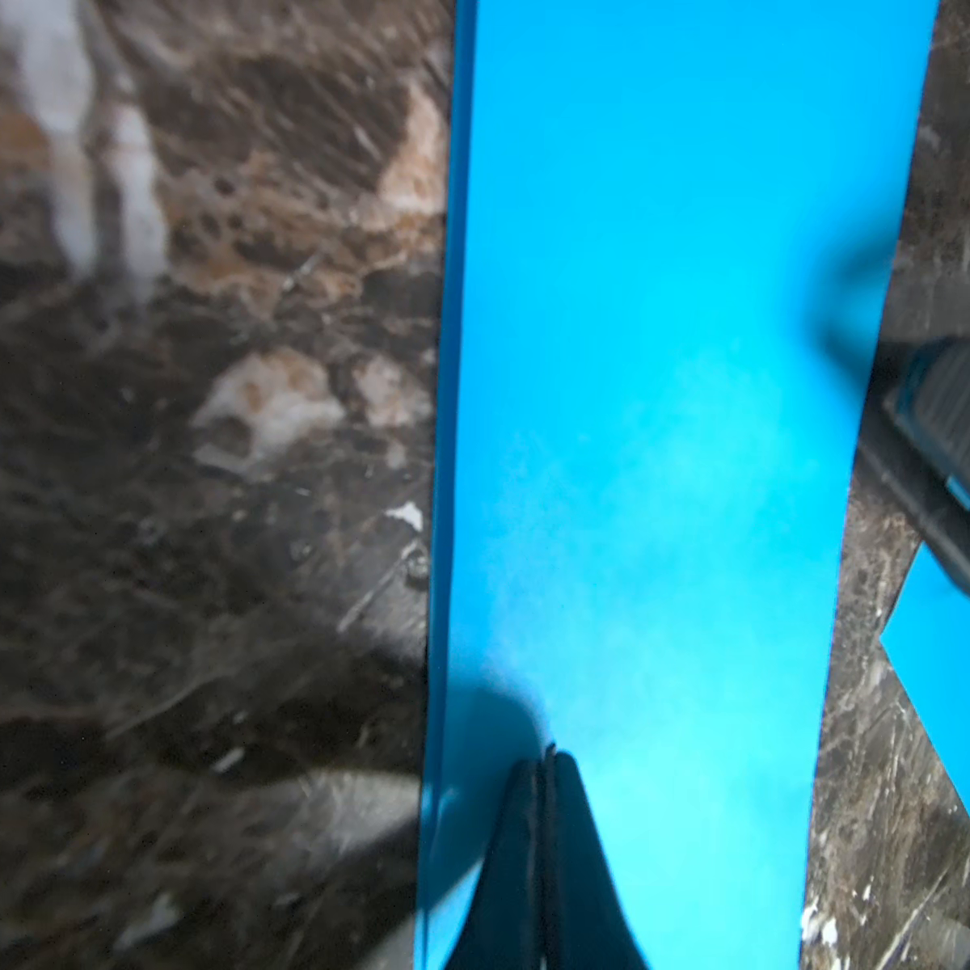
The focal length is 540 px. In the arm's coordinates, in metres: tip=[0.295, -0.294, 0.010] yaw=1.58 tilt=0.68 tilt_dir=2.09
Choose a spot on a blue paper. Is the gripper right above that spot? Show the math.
Blue paper: pixel (962, 658)
Spot straight below the gripper: (529, 776)
Error right in the image ≈ 0.232 m
Error up in the image ≈ -0.048 m (measured in the arm's xy plane; from this camera angle, the point appears above the landing spot)
Image right, in the arm's axes = (cos(yaw), sin(yaw)) = (cos(1.58), sin(1.58)) = (-0.009, 1.000)
Image up, in the arm's axes = (-sin(yaw), cos(yaw)) = (-1.000, -0.009)
Move = error right × image right + error up × image up = 0.232 × (-0.009, 1.000) + (-0.048) × (-1.000, -0.009) = (0.046, 0.232) m
Goal = tip + move = (0.295, -0.294) + (0.046, 0.232) = (0.341, -0.062) m
Distance to move = √(0.046² + 0.232²) = 0.237 m
Lined up (within 0.02 m)? 0.237 ≥ 0.02, so no
